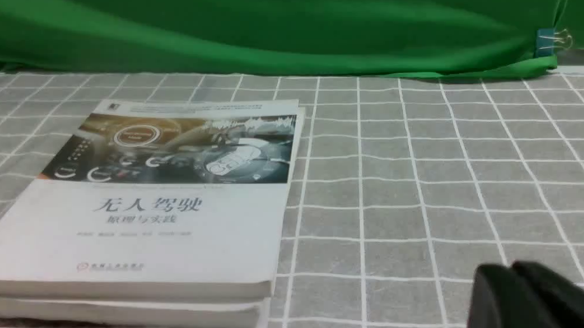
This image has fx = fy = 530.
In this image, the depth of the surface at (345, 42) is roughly 63 centimeters.
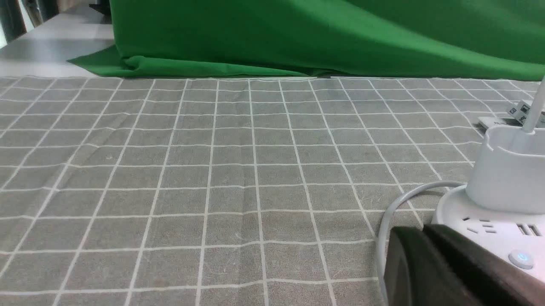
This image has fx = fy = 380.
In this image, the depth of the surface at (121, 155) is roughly 42 centimeters.
